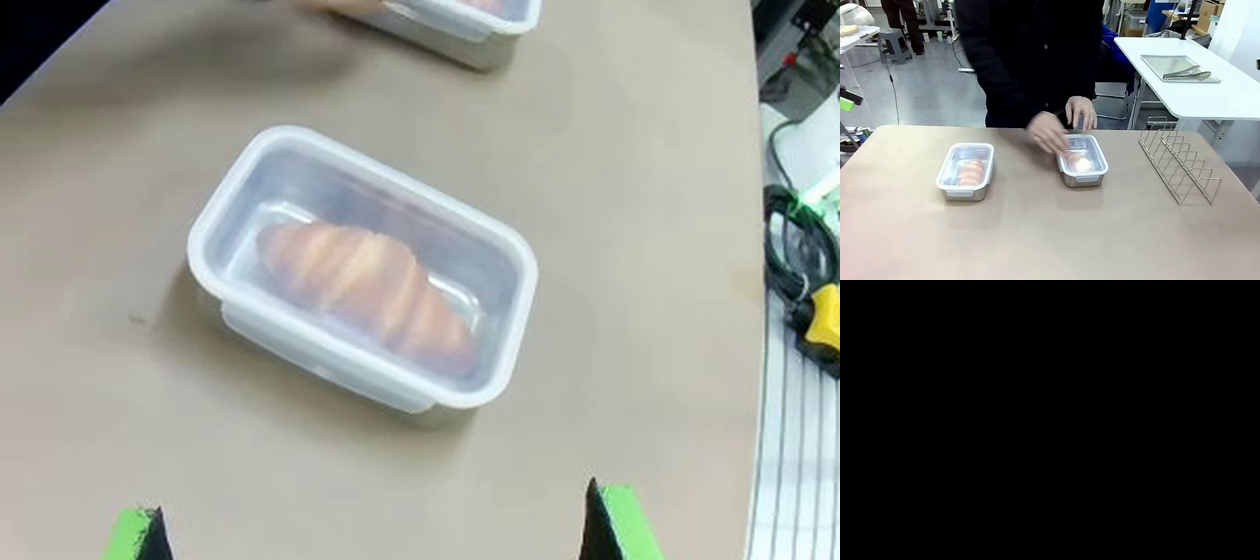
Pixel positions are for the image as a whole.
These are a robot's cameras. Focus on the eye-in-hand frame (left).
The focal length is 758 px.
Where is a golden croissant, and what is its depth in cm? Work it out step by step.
Position in the image: (364, 280)
Edges: (267, 228), (474, 339)
Span in pixels = sqrt((474 - 267)^2 + (339 - 228)^2) = 235 px
Actual span ≈ 14.6 cm
Distance from the camera = focal length * actual span / span in pixels = 758 * 14.6 / 235 = 47.1 cm
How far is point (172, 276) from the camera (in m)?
0.455
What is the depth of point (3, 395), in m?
0.385
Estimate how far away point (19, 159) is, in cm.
46.5
